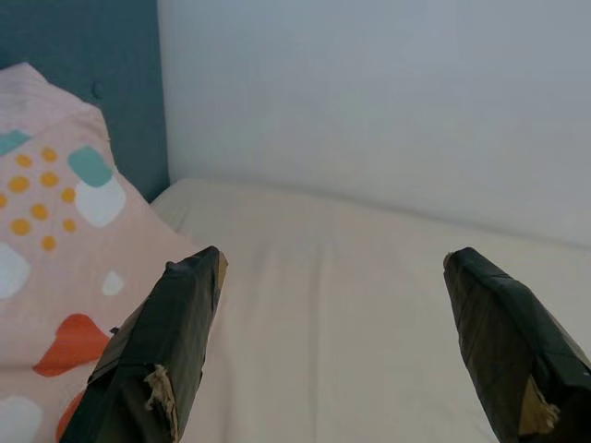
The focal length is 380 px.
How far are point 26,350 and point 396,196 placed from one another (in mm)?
698

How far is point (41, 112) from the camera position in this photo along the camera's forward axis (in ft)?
1.207

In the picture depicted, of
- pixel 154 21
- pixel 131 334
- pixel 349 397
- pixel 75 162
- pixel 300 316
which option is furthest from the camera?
pixel 154 21

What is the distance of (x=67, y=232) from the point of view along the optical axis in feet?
1.057

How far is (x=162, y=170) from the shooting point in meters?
0.845

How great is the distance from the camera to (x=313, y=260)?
0.653m

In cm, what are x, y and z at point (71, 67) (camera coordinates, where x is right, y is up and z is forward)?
(-29.6, 20.1, 50.2)

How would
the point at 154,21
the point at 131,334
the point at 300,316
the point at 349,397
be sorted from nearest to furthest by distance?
1. the point at 131,334
2. the point at 349,397
3. the point at 300,316
4. the point at 154,21

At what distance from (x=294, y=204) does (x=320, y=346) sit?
33.9 centimetres

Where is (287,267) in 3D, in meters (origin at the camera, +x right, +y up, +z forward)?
(-0.013, -0.080, 0.632)

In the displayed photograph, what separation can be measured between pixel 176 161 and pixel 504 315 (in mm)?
853

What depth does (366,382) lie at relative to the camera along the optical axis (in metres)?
0.474

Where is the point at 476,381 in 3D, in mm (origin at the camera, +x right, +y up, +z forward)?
(41, -37, 86)

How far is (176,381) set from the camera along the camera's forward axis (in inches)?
2.63

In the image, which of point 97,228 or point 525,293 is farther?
point 97,228

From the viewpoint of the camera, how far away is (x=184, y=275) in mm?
82

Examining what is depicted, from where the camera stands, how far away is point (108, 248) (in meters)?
0.348

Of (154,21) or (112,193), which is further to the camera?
(154,21)

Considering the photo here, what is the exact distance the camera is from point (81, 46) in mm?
513

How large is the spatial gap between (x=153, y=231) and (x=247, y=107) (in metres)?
0.419

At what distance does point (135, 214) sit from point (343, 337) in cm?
31.6

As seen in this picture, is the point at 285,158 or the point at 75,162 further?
the point at 285,158
